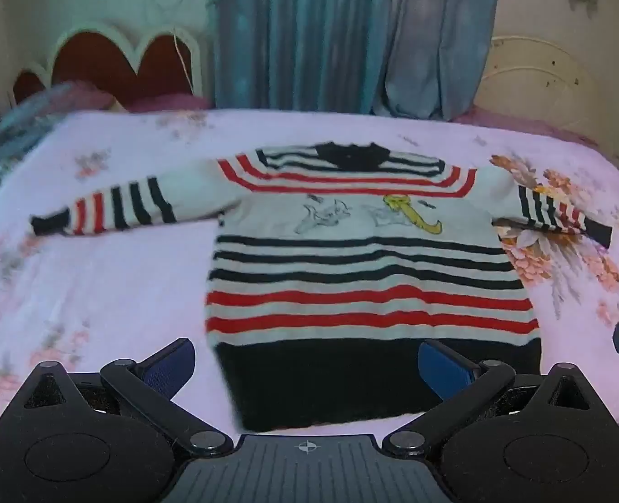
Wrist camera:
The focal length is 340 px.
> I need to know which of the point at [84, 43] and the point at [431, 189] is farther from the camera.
the point at [84, 43]
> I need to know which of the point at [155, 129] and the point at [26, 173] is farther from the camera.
the point at [155, 129]
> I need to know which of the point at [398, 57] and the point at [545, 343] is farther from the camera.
the point at [398, 57]
